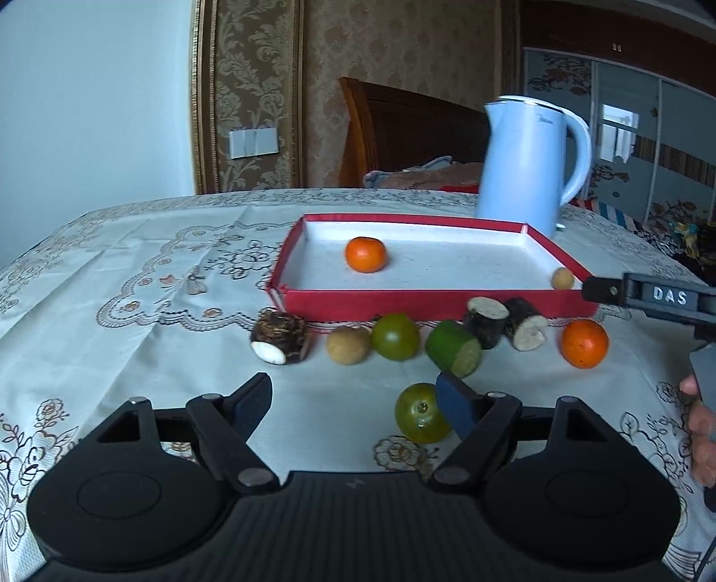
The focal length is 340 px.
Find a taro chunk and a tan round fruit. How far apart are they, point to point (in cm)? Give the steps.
Taro chunk: at (281, 338), depth ≈ 22.0 cm
Tan round fruit: at (348, 344), depth ≈ 22.1 cm
Difference across the image ≈ 4.5 cm
Depth difference = 22.1 - 22.0 = 0.1 cm
Total distance = √(difference across the image² + depth difference²) = √(4.5² + 0.1²) = 4.5 cm
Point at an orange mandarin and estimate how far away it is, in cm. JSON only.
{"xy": [584, 344], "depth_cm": 21.0}
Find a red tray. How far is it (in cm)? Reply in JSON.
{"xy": [430, 306], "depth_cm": 26.2}
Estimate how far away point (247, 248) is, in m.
0.407
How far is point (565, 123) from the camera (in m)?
0.418
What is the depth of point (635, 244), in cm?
53.8
